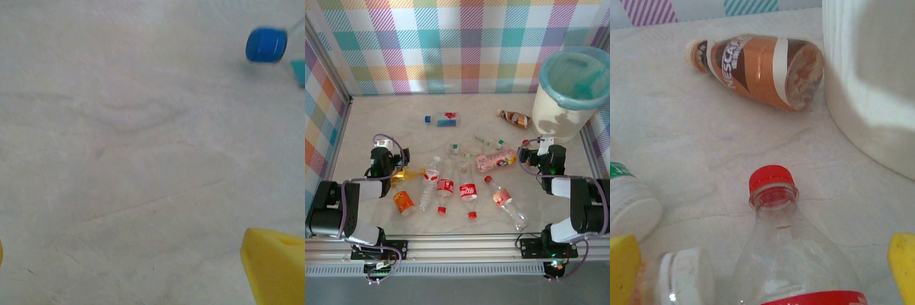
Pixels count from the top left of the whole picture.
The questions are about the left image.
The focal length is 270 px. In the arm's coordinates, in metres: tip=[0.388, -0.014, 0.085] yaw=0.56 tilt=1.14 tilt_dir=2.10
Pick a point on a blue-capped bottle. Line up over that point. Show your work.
Blue-capped bottle: pixel (297, 55)
Spot straight below the gripper: (114, 285)
Error right in the picture ≈ 0.191 m
Error up in the picture ≈ 0.212 m
Picture right, in the arm's axes = (cos(yaw), sin(yaw)) = (cos(0.56), sin(0.56)) = (0.847, 0.531)
Picture up, in the arm's axes = (-sin(yaw), cos(yaw)) = (-0.531, 0.847)
Move = error right × picture right + error up × picture up = 0.191 × (0.847, 0.531) + 0.212 × (-0.531, 0.847) = (0.049, 0.281) m
Target = tip + move = (0.388, -0.014) + (0.049, 0.281) = (0.437, 0.267) m
Distance to move = √(0.049² + 0.281²) = 0.285 m
Lined up to begin with (within 0.02 m)? 0.285 ≥ 0.02, so no
